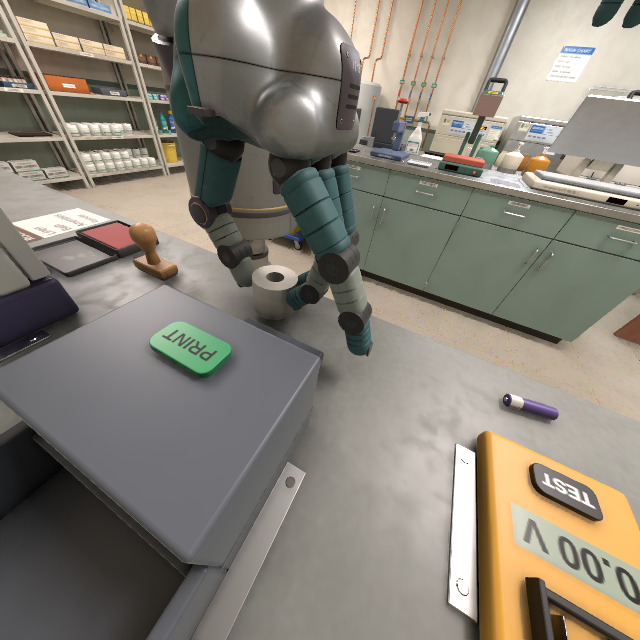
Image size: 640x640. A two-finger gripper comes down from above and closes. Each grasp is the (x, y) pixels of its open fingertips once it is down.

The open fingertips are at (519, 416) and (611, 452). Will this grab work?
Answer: No

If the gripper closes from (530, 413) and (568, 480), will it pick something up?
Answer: No

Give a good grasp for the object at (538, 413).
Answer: [[522, 395], [532, 423]]

